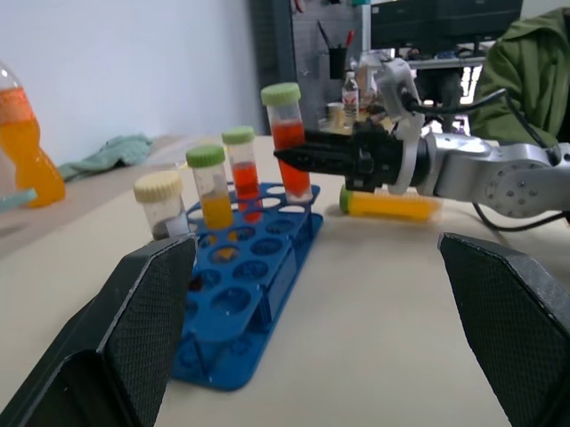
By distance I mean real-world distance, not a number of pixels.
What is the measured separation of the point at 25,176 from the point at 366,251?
0.534m

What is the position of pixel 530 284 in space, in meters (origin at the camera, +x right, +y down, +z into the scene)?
(0.047, 0.014, 0.066)

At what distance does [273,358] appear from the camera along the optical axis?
0.807 ft

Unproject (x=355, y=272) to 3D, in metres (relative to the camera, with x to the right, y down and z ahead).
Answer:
(0.066, 0.055, 0.324)

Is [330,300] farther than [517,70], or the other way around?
[517,70]

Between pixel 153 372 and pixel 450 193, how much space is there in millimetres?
325

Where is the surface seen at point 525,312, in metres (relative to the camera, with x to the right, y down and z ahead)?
(0.046, 0.019, 0.066)

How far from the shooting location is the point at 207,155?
30.2cm

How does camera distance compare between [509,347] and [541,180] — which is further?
[541,180]

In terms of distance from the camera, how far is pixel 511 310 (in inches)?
2.75

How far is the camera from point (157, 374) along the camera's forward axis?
7.3cm

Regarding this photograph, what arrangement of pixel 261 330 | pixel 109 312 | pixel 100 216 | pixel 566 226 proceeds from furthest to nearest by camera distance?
pixel 100 216, pixel 566 226, pixel 261 330, pixel 109 312

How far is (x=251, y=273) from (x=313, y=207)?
197 mm

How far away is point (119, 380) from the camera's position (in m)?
0.060

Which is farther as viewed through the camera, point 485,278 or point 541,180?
point 541,180

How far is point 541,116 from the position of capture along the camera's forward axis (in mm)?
1050

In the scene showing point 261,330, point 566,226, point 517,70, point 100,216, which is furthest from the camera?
point 517,70

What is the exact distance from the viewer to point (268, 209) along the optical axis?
363 millimetres

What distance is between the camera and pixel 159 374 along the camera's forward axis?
74 mm

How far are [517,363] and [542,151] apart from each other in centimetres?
31.1

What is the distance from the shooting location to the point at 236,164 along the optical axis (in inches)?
14.87

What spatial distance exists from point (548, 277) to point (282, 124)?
27.8cm

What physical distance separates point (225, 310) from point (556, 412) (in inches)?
8.09
